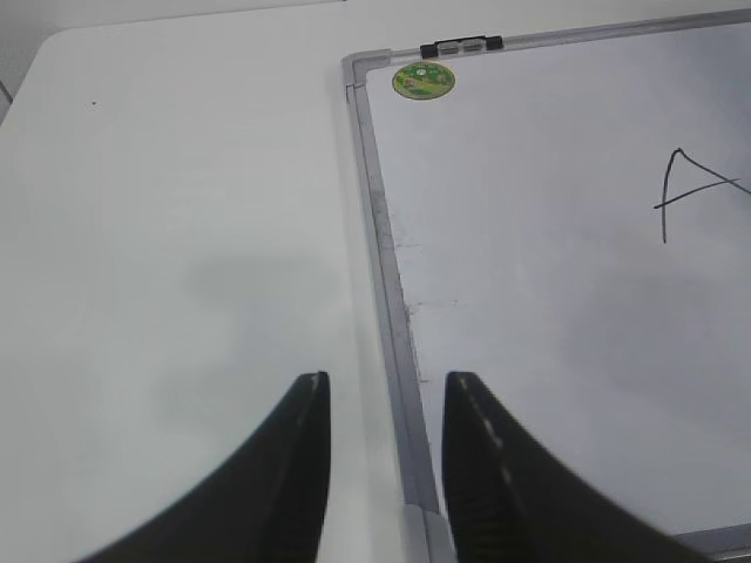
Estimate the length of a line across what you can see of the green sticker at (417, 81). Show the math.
True span ~ 5.4 cm
Endpoints: (393, 81), (454, 81)
Span in pixels = 454 - 393 = 61 px
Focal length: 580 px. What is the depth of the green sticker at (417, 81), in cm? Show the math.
Distance from the camera = focal length * true span / span in pixels = 580 * 5.4 / 61 = 51.3 cm
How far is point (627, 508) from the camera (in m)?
0.28
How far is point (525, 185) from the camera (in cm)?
42.6
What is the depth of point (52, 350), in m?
0.36
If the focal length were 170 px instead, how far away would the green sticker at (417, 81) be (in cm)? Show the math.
Distance from the camera = focal length * true span / span in pixels = 170 * 5.4 / 61 = 15.0 cm
